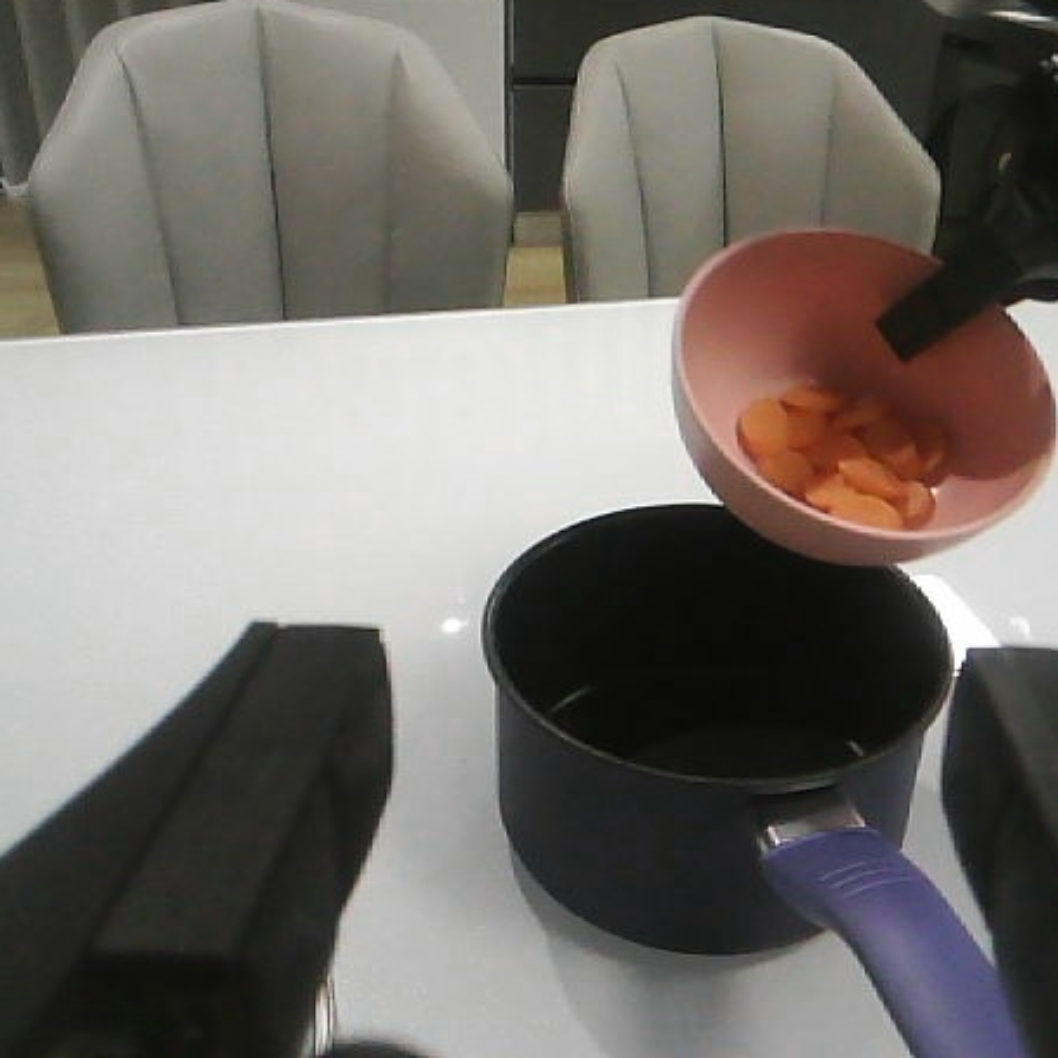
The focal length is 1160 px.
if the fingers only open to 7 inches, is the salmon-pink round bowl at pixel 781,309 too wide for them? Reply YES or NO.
NO.
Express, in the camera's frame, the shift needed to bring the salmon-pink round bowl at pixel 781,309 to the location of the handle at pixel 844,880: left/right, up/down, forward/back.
Right 0.3 inches, down 6.6 inches, back 4.5 inches.
